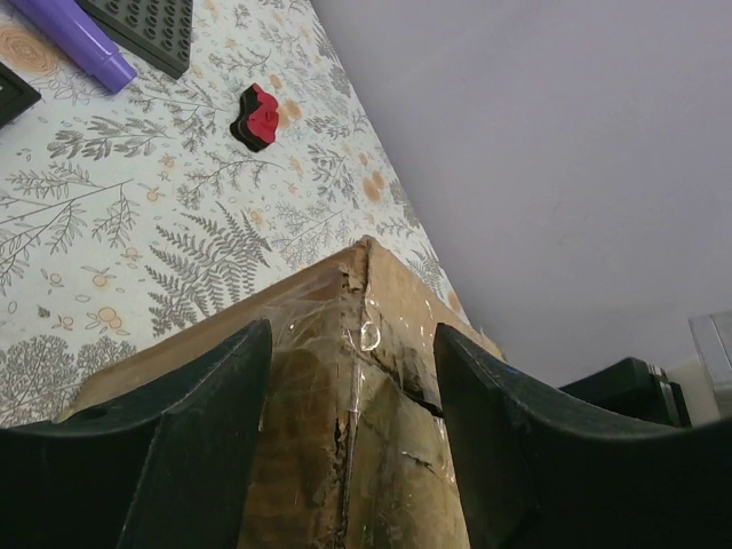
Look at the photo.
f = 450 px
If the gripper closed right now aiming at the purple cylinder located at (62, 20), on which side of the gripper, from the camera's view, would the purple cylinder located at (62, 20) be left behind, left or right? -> left
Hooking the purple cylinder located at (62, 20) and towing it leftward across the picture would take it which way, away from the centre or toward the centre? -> away from the centre
